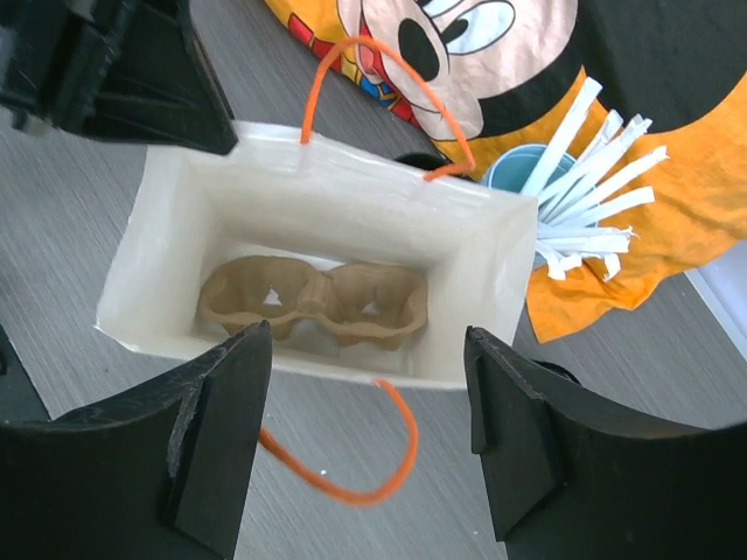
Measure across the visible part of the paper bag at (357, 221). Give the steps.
Real span ≈ 21.5 cm
Opposite edges: (138, 195), (533, 243)
Apparent span = √((533 − 138)² + (243 − 195)²) = 398 px
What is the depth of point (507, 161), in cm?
41.1
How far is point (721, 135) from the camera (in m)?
0.369
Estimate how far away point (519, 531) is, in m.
0.093
